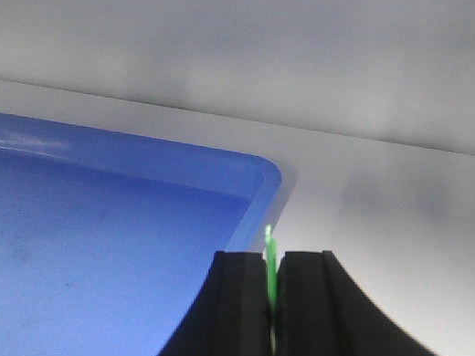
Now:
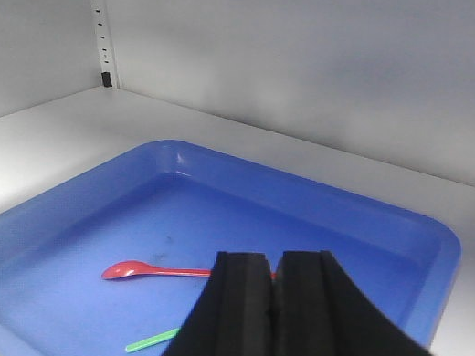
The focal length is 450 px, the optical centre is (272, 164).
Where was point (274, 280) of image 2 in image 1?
on the gripper
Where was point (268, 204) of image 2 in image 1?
[101, 166]
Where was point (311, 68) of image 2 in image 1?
[142, 27]
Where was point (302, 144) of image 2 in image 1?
[145, 107]
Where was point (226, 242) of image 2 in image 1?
[51, 211]
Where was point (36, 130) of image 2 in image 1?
out of view
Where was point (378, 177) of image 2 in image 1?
[220, 130]
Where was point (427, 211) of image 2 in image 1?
[264, 154]
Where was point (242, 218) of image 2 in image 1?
[71, 184]
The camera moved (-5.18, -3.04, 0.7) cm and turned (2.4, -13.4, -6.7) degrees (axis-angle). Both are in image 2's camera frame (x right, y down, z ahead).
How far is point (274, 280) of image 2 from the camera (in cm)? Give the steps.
Same point in image 1: it moves with the camera, so can't triangulate
Depth ~ 11.1 cm
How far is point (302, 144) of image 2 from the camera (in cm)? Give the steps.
Same point in image 1: (145, 107)
Lens distortion: small
With the camera's turn undone = (145, 107) rotated by (-2.4, 13.4, 6.7) degrees = (260, 120)
Parallax in x = 260 - 302 = -42 px
Pixels from centre = 260 - 272 = -12 px
Depth = (focal length * move right - pixels from centre * move ahead) / parallax = (450 * (-5.18) - (-12) * 0.7) / (-42) = (-2331 - (-8.4)) / (-42) = -2322.6 / (-42) = 55.3 cm
